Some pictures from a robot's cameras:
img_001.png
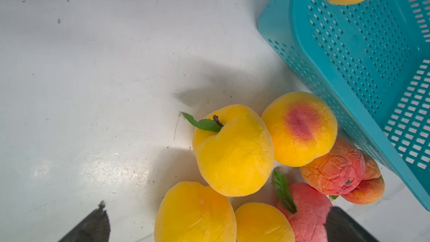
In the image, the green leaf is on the right.
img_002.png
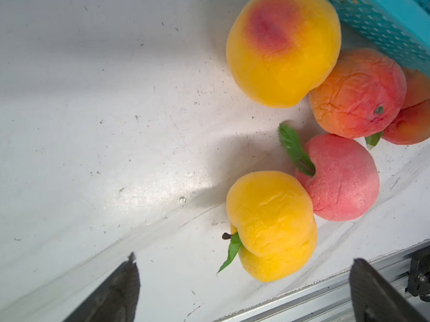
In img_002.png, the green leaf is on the right.
